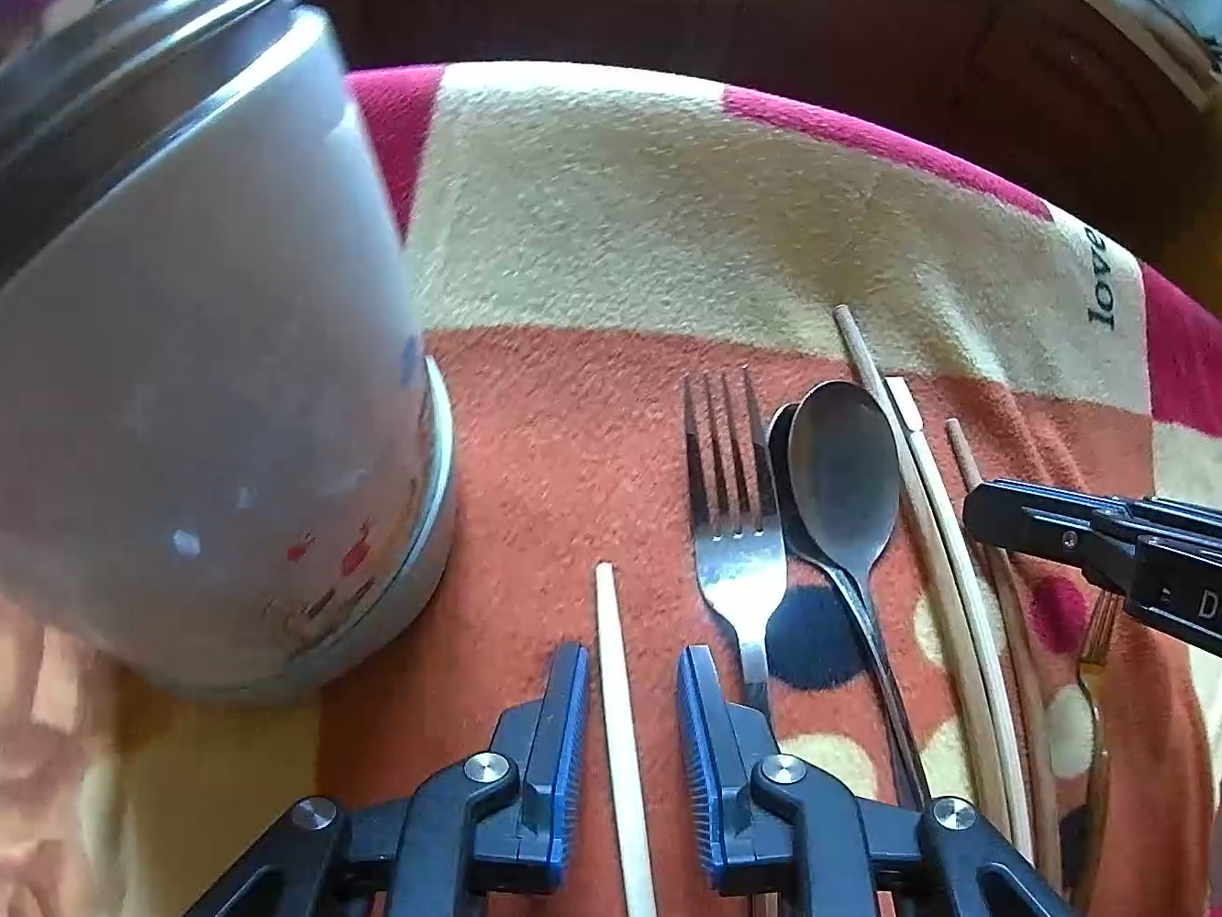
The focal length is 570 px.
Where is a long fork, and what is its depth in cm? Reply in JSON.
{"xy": [739, 540], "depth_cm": 14.3}
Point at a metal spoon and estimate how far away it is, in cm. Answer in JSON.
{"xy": [837, 482], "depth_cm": 14.6}
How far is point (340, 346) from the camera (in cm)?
6.5
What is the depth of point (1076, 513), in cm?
12.1
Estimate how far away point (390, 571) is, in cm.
10.3
